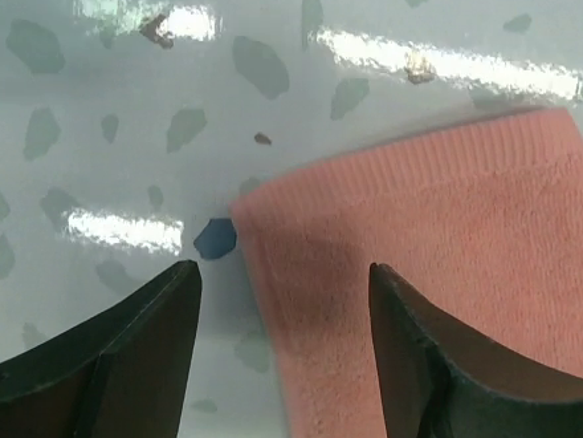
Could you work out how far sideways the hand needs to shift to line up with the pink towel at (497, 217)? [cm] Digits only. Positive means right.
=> 6.8
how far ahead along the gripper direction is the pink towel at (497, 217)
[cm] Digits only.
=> 2.3
